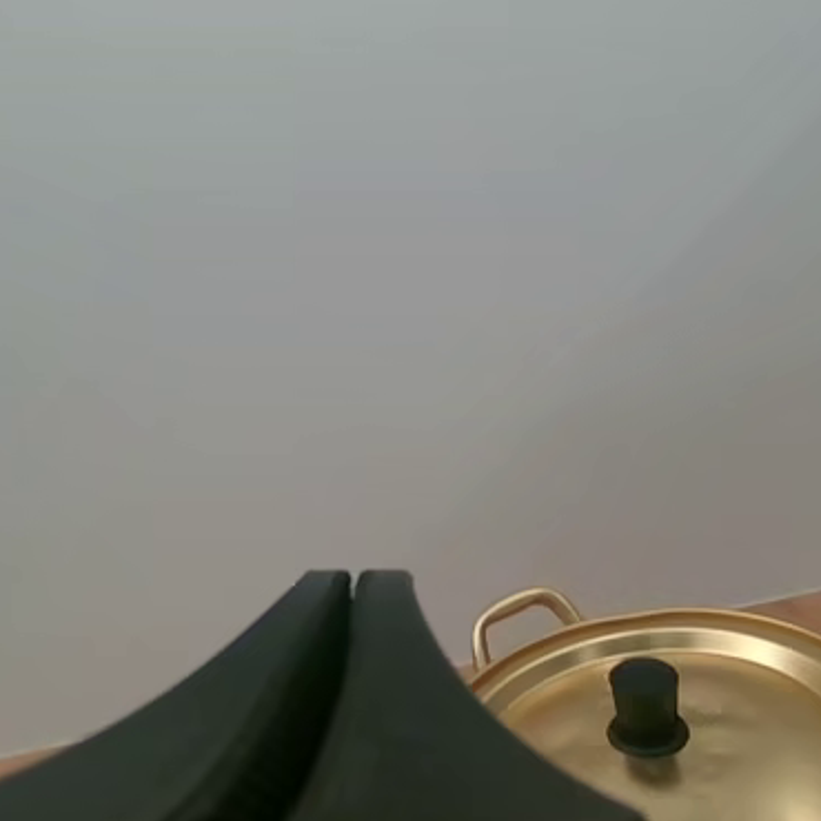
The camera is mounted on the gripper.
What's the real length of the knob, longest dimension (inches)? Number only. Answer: 1.3
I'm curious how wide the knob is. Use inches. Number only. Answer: 0.8
